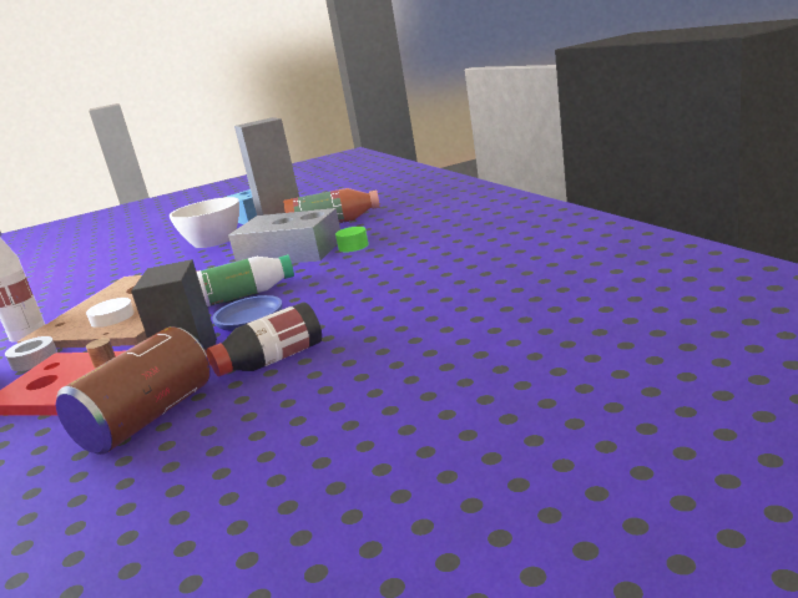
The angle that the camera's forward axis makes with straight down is 68°.
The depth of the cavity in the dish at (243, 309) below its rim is 1cm.
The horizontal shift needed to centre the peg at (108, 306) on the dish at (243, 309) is 20cm.
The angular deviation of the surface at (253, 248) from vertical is 0°.
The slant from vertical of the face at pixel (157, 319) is 0°.
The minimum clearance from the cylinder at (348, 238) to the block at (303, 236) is 1cm.
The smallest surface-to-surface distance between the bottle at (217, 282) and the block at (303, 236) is 7cm.
